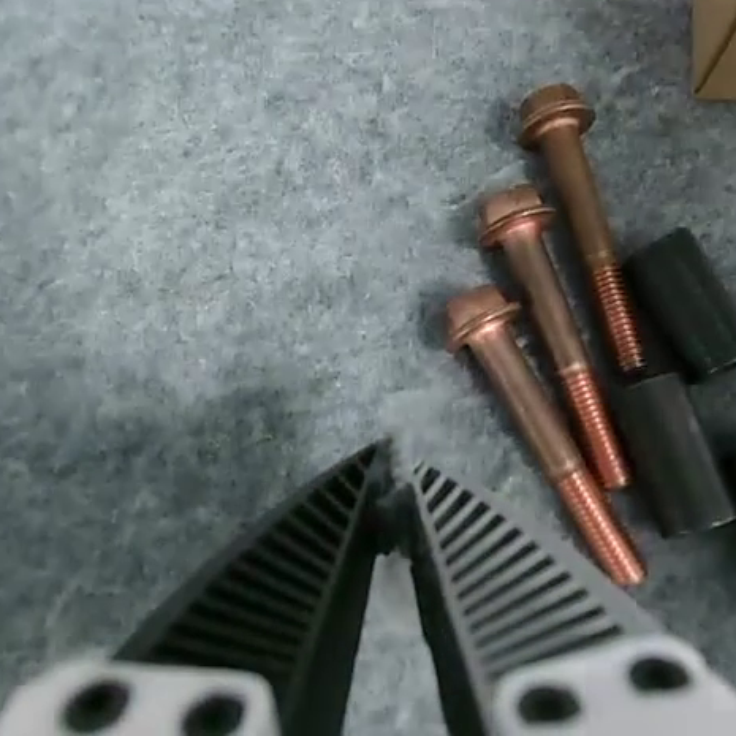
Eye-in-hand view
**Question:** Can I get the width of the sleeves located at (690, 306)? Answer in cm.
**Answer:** 1.7 cm

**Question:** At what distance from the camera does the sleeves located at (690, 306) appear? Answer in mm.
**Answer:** 159 mm

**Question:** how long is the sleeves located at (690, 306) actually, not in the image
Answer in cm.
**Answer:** 3.3 cm

